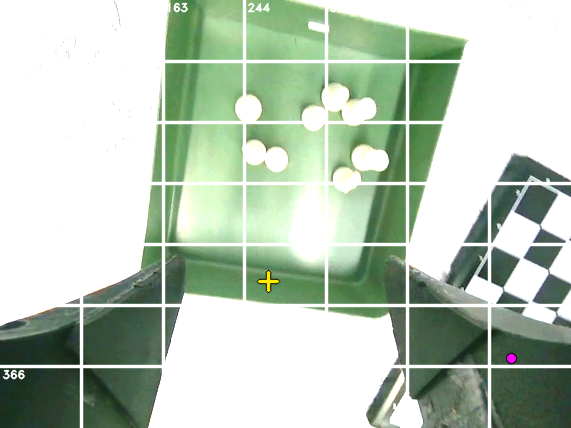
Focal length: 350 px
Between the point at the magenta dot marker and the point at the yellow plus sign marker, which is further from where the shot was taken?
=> the point at the yellow plus sign marker
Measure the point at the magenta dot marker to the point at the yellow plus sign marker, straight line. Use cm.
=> 23.1 centimeters
